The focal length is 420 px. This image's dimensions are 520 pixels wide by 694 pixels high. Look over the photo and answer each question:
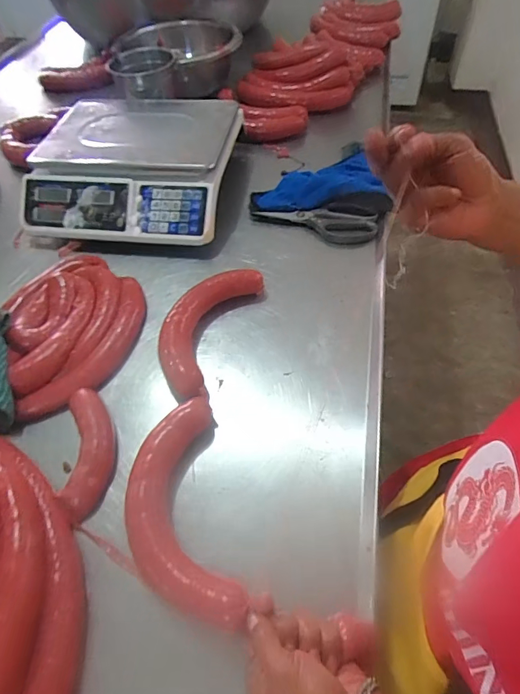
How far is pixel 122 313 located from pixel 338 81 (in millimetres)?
736

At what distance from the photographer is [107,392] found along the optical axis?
1.736 feet

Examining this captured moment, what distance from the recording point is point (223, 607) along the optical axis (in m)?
0.359

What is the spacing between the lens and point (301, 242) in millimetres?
692

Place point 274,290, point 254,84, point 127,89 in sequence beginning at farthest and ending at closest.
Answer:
point 254,84 > point 127,89 > point 274,290

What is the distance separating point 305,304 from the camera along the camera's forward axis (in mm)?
611

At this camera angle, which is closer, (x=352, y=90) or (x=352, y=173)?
(x=352, y=173)

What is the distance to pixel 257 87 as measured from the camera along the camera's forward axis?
3.081 ft

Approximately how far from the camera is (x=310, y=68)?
930 millimetres

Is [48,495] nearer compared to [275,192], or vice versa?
[48,495]

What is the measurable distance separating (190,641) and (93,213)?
1.962 feet

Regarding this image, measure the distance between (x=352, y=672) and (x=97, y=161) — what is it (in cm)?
73.4

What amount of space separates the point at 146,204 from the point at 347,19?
955 mm

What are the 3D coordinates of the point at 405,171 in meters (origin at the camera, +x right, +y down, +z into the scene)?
(0.120, -0.144, 0.348)

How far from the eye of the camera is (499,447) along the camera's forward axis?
27.1 cm

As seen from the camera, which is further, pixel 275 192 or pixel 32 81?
pixel 32 81

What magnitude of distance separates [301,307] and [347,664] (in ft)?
1.355

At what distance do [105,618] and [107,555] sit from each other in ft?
0.177

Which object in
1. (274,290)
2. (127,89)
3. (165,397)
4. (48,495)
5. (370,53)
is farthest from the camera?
(370,53)

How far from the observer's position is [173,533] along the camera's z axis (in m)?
0.406

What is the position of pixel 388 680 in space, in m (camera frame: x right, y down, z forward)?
(0.126, 0.326, 0.413)

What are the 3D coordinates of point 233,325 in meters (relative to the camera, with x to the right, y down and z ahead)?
(-0.038, -0.030, 0.591)

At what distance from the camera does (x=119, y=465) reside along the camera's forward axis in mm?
472
